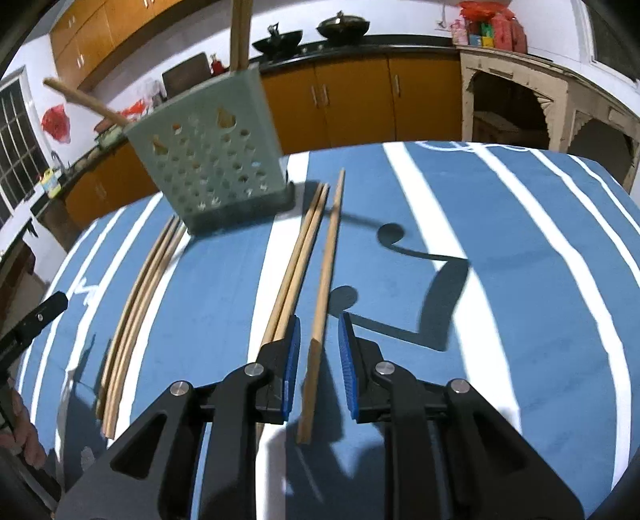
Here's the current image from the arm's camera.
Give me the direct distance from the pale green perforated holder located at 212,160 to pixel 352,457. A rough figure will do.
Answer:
About 243 mm.
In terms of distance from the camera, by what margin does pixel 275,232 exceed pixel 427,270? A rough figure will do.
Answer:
About 61 mm.
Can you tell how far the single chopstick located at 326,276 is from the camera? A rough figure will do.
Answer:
Close to 174 mm.
